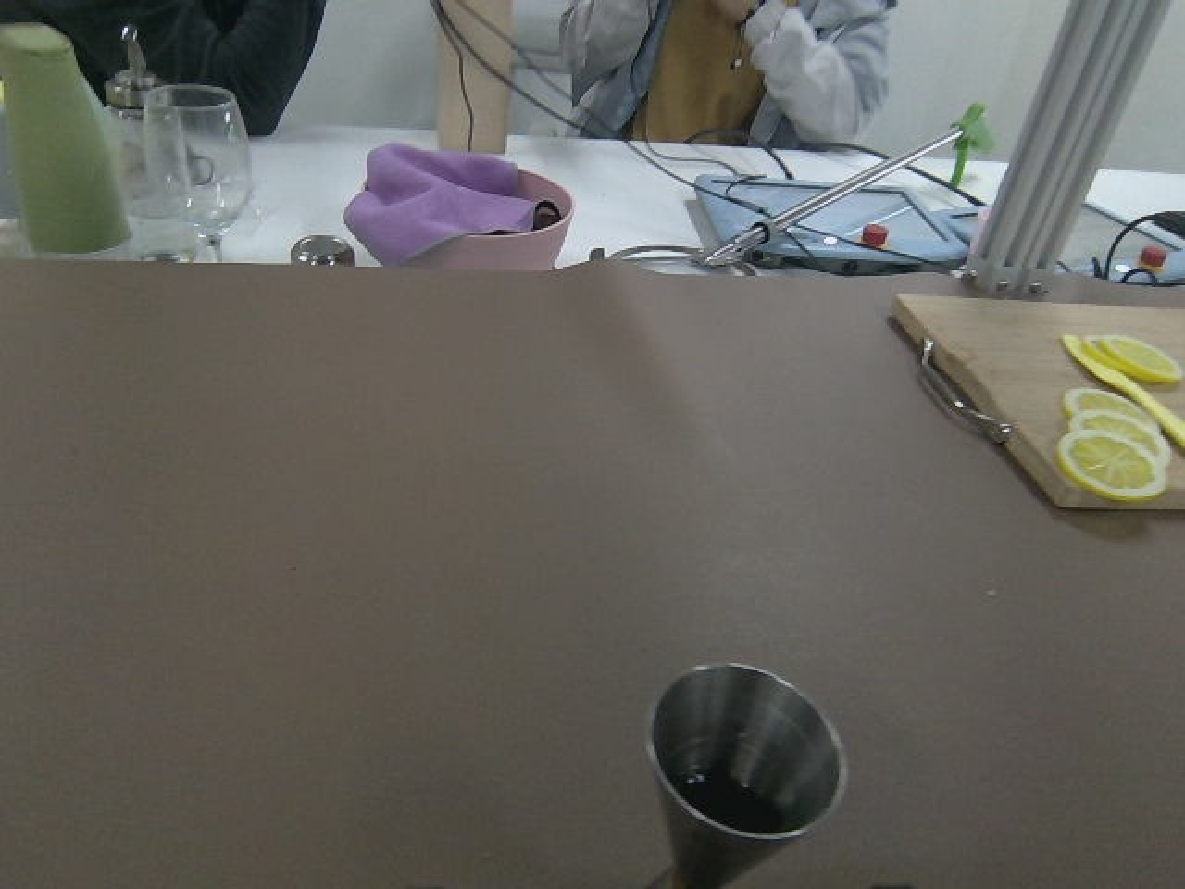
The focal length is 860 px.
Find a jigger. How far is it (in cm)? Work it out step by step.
Location: (747, 771)
Edge pixels: (656, 776), (847, 774)
Size in pixels = sqrt((847 - 656)**2 + (776 - 774)**2) = 191 px
Real size ~ 5.0 cm
Distance from the camera = focal length * real size / size in pixels = 860 * 5.0 / 191 = 22.5 cm
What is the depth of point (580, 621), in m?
0.387
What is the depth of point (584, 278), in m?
0.664
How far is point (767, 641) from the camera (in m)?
0.389
